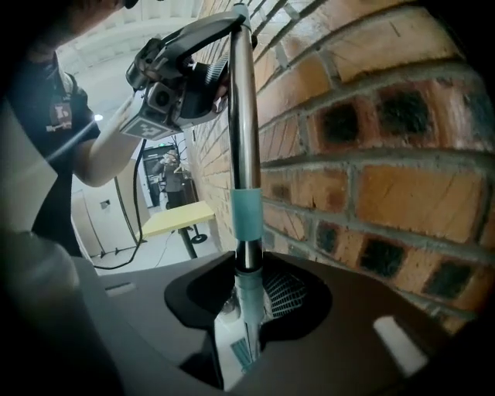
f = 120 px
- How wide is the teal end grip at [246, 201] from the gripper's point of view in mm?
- 25 mm
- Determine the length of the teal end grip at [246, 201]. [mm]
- 44 mm
